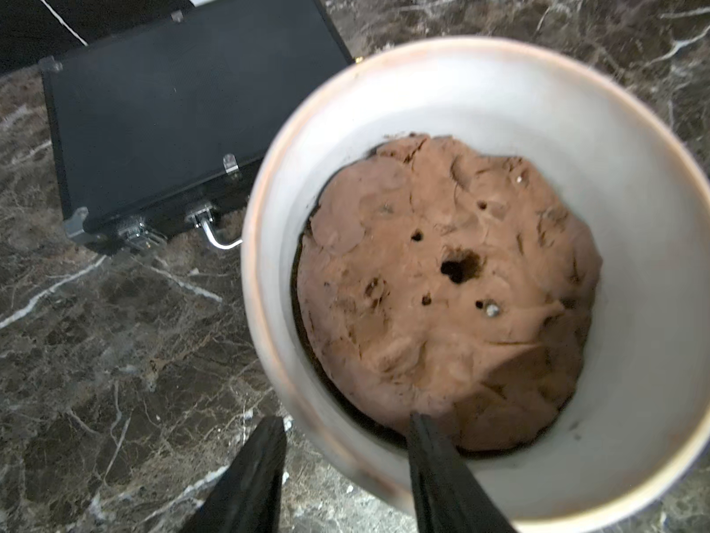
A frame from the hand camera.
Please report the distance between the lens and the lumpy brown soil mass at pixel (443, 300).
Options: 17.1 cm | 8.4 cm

17.1 cm

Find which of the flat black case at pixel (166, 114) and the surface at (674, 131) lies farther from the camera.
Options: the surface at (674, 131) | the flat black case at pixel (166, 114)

the surface at (674, 131)

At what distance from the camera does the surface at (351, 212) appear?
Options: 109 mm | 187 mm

187 mm

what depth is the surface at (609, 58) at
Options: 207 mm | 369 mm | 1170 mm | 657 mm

369 mm

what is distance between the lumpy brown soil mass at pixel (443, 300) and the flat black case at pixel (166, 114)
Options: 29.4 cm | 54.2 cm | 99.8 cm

29.4 cm

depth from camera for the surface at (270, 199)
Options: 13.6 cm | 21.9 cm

13.6 cm

